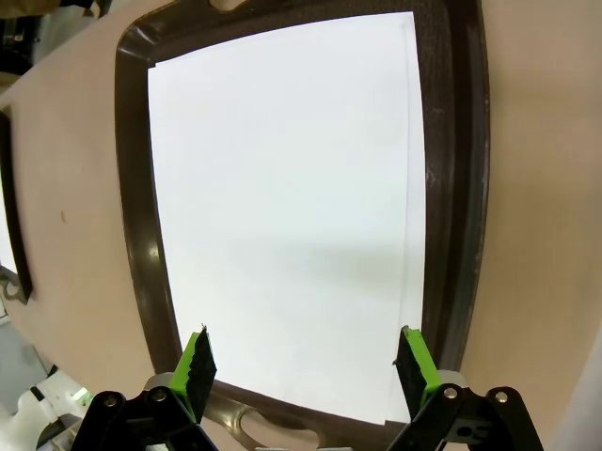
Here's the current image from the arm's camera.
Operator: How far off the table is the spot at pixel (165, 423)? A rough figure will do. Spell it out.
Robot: Seventeen centimetres.
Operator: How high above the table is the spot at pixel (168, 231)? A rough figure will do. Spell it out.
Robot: Zero centimetres.
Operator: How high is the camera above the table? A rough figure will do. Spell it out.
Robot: Twenty-one centimetres.
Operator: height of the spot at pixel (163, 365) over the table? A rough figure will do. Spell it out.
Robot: Two centimetres.
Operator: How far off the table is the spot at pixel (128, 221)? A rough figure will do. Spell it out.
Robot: Two centimetres.
